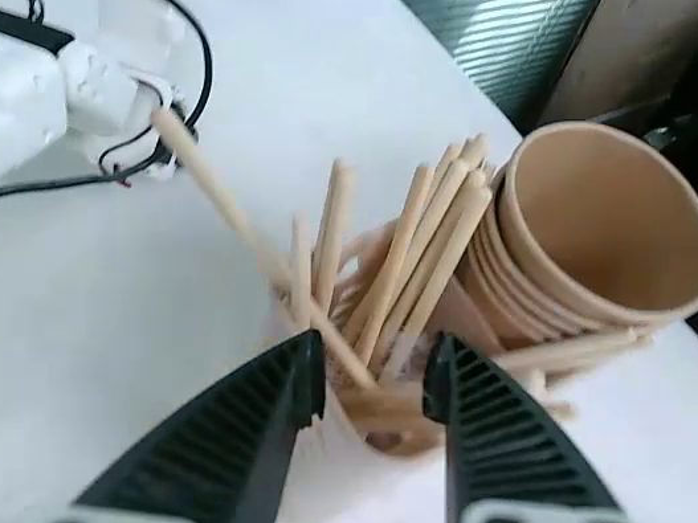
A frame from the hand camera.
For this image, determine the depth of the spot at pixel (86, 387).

30.0 centimeters

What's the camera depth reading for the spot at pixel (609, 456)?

35.2 centimeters

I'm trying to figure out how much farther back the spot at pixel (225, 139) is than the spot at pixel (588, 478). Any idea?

31.4 centimeters

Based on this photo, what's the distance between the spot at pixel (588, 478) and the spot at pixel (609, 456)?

30.2 centimeters

